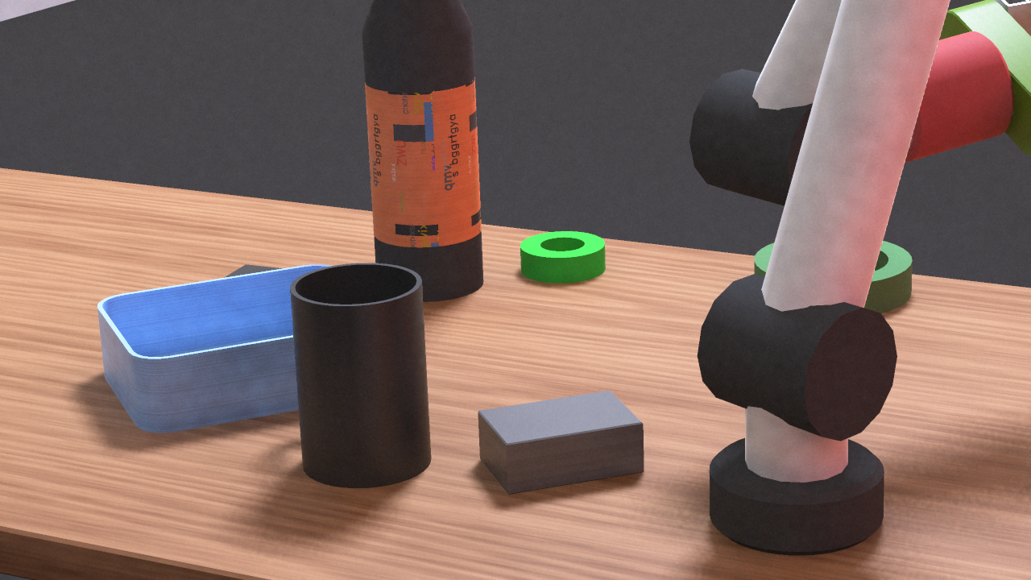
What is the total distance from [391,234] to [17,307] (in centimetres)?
27.2

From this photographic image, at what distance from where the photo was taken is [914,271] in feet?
12.26

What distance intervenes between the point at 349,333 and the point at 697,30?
420.1 centimetres

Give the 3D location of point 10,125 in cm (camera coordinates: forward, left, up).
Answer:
(481.6, 104.9, 34.2)

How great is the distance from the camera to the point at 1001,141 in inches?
174.53

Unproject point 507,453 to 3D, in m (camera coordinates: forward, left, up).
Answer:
(1.296, 0.004, -0.091)

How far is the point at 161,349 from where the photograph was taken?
1528 mm

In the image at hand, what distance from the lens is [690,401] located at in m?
1.43

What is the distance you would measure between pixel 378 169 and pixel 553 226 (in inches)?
95.74

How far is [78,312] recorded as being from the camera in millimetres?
1622

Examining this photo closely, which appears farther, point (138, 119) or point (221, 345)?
point (138, 119)

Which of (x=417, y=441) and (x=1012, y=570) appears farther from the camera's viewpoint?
(x=417, y=441)

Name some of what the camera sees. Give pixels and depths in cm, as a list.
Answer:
- tray [207,373]: 140.7 cm

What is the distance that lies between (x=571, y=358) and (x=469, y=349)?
0.07 m

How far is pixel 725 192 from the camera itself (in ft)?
13.72

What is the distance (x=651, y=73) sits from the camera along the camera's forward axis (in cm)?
503.4

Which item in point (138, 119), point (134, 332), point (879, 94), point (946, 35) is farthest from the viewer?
point (138, 119)

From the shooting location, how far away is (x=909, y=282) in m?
1.58
